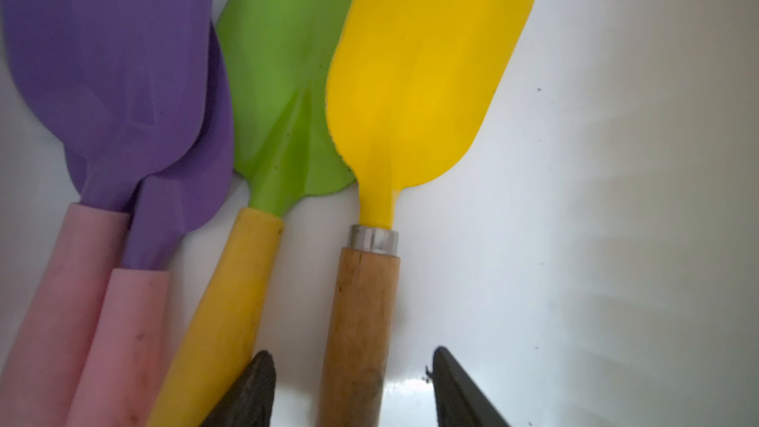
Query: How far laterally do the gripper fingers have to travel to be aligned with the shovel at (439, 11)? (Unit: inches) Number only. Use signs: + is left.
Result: -1.1
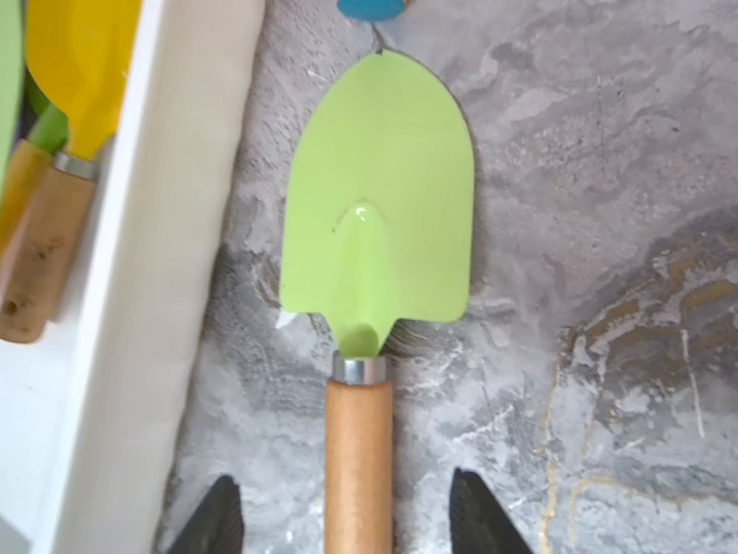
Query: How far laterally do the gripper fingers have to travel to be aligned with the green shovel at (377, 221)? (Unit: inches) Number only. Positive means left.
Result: -0.3
